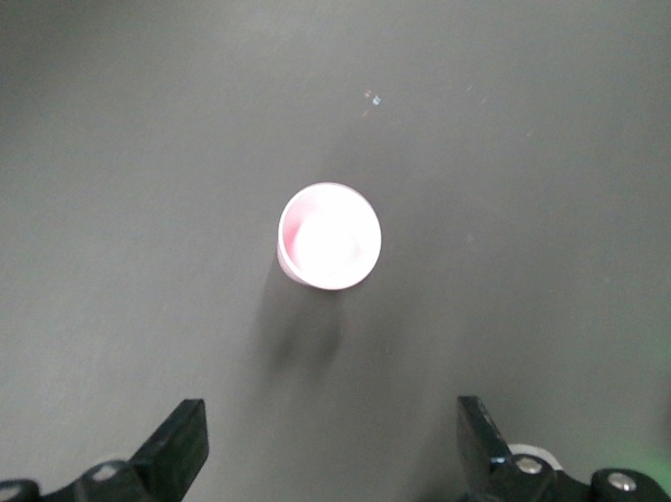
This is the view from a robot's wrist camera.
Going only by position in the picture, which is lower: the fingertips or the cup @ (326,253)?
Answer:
the fingertips
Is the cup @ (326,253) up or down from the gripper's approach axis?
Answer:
up
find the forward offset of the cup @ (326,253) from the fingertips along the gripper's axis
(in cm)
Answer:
20.0 cm
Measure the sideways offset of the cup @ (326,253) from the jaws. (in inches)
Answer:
0.7 in left
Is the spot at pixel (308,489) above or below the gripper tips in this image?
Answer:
below
